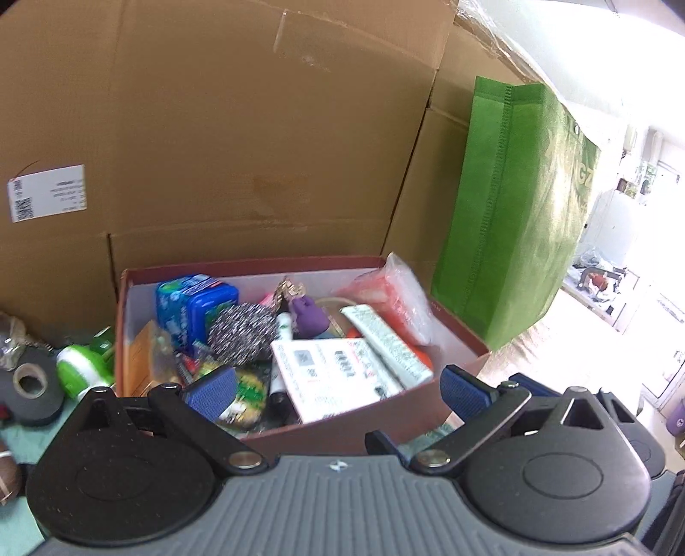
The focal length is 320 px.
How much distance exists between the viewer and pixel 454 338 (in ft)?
0.951

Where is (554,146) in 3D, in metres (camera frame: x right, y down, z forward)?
(0.254, -0.166, 0.281)

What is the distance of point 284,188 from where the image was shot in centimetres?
30.2

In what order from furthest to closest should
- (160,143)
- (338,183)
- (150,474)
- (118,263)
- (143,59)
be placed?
1. (338,183)
2. (118,263)
3. (160,143)
4. (143,59)
5. (150,474)

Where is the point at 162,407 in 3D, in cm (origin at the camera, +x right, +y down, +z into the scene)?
(-5.0, 3.4, 7.7)

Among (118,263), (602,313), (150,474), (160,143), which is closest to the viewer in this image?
(150,474)

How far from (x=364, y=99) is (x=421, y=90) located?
8.3cm

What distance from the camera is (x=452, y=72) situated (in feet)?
1.028

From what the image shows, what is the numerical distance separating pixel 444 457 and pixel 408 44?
0.368 meters

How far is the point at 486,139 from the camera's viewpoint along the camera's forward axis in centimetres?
31.7

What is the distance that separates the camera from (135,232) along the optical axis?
0.241m

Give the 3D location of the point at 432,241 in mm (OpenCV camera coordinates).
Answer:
(145, -73, 469)

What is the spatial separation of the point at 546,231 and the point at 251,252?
354 mm

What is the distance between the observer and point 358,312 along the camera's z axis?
0.290 m

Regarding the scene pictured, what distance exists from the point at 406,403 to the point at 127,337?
211mm

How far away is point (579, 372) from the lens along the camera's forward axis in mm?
446

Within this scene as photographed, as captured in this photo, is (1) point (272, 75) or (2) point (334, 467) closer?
(2) point (334, 467)

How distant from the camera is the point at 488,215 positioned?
34.1 centimetres

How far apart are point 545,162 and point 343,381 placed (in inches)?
12.33

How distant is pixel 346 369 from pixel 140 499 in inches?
7.61

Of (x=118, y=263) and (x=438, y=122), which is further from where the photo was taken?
(x=438, y=122)

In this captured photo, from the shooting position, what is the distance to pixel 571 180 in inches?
13.31

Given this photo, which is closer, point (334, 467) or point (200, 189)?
point (334, 467)
